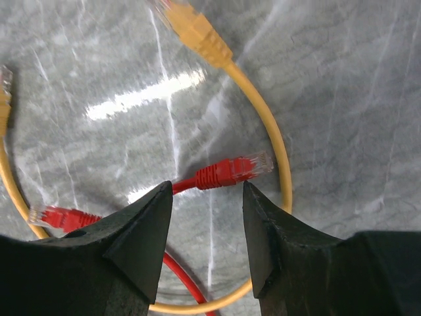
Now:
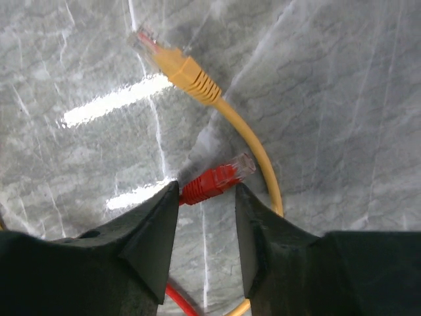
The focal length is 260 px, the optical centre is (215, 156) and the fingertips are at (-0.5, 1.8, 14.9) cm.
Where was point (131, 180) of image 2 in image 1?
[141, 148]
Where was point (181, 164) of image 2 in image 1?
[190, 134]
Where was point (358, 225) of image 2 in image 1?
[372, 207]
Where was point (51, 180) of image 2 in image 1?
[65, 146]
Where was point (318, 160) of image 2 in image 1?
[332, 134]
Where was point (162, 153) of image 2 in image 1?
[172, 121]
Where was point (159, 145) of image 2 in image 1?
[169, 113]
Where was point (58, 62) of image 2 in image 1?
[76, 27]
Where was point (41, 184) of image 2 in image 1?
[56, 150]
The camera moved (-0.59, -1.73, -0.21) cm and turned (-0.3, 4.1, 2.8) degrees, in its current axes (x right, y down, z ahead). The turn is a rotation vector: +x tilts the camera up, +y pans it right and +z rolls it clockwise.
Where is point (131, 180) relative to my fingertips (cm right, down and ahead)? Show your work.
Match in image 1: (141, 148)
Lens distortion: small
Corrected for the turn = (141, 148) rotated by (0.3, -4.1, -2.8) degrees = (120, 151)
Shift in y = 151 - 180 = -29 px
Pixels from centre = 151 - 156 = -5 px
Depth = (focal length * move down - pixels from centre * move ahead) / shift = (260 * (-1.73) - (-5) * (-0.21)) / (-29) = (-449.8 - 1.05) / (-29) = -450.85 / (-29) = 15.5 cm
Right of the camera = (x - centre x) * depth / focal length = (131 - 215) * 15.5 / 260 = -5.0 cm
Down from the camera = (y - centre y) * depth / focal length = (180 - 156) * 15.5 / 260 = 1.4 cm
Offset = (right, down, depth) - fingertips = (-5.0, 1.4, 15.5) - (-0.5, 1.8, 14.9) = (-4.5, -0.4, 0.6) cm
Would closing now pinch that exact spot? maybe
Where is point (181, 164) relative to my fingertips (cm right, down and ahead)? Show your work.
Match in image 1: (190, 134)
Lens distortion: small
Corrected for the turn = (190, 134) rotated by (0.3, -4.1, -2.8) degrees = (170, 134)
Shift in y = 134 - 164 = -30 px
Pixels from centre = 134 - 156 = -22 px
Depth = (focal length * move down - pixels from centre * move ahead) / shift = (260 * (-1.73) - (-22) * (-0.21)) / (-30) = (-449.8 - 4.62) / (-30) = -454.42 / (-30) = 15.1 cm
Right of the camera = (x - centre x) * depth / focal length = (181 - 215) * 15.1 / 260 = -2.0 cm
Down from the camera = (y - centre y) * depth / focal length = (164 - 156) * 15.1 / 260 = 0.5 cm
Offset = (right, down, depth) - fingertips = (-2.0, 0.5, 15.1) - (-0.5, 1.8, 14.9) = (-1.5, -1.3, 0.2) cm
Would closing now pinch that exact spot? maybe
